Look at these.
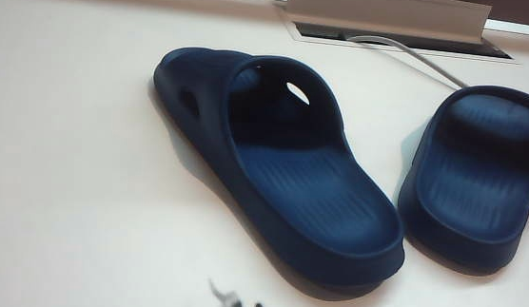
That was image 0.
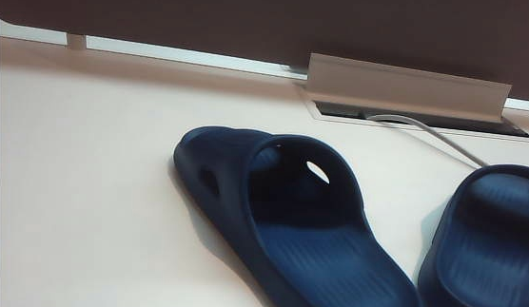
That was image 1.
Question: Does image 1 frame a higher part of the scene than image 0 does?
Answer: yes

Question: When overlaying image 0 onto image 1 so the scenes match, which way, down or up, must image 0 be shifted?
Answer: down

